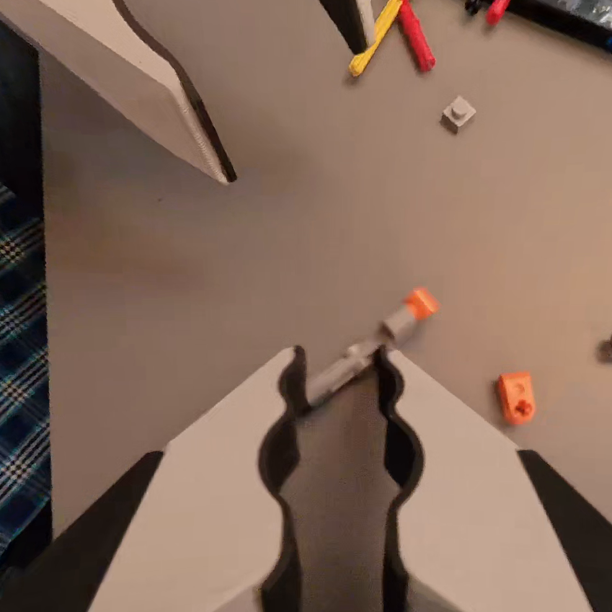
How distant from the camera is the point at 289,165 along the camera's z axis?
0.605ft

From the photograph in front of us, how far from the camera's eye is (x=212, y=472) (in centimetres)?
8.5

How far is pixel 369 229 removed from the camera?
0.172 meters

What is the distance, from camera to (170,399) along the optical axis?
0.163 meters

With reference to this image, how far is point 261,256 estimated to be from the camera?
0.175 metres

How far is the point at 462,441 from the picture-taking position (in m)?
0.091

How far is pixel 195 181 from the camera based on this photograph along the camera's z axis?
188mm

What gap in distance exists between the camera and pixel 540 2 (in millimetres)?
182

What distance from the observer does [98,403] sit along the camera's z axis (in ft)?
0.544
